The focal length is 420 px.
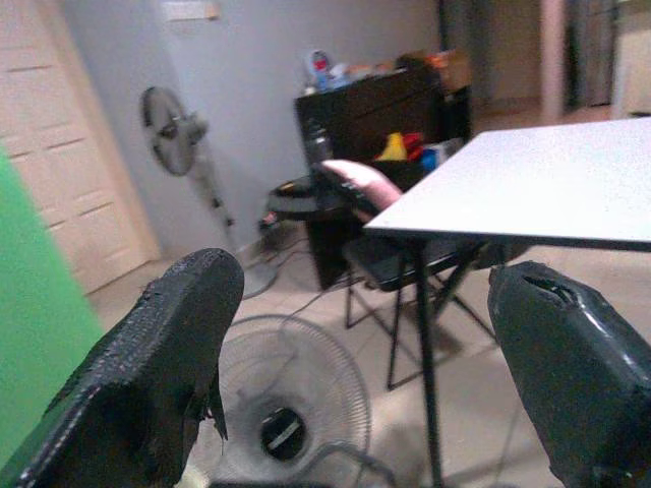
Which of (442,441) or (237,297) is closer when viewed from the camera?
(237,297)

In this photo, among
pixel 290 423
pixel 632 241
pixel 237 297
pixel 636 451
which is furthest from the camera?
pixel 290 423

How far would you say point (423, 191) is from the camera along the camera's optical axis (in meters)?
0.813

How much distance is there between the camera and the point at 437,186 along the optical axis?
0.818 m

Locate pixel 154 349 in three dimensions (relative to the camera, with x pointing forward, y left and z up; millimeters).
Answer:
(62, 26, -16)

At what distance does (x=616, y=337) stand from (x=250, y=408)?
80.1cm

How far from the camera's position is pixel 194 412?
7.4 cm

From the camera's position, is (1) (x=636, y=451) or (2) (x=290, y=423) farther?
(2) (x=290, y=423)

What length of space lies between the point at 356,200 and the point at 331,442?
21.80 inches

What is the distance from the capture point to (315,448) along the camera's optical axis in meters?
0.785

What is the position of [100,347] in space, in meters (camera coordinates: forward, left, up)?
(0.062, 0.034, -0.015)

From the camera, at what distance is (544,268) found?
0.285 ft

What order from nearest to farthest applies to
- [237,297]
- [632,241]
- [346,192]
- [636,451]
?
[636,451] → [237,297] → [632,241] → [346,192]

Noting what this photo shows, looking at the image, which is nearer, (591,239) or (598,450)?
(598,450)

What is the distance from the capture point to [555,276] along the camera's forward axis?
0.273 feet

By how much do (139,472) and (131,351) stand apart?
0.019m

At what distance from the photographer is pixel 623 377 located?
0.060 metres

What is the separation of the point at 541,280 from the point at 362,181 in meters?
1.028

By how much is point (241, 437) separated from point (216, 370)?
0.756m

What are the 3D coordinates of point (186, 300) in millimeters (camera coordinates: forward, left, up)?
(73, 25, -10)

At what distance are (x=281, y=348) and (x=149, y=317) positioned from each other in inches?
30.31

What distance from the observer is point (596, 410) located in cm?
6.4

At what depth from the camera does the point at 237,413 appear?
2.535 ft
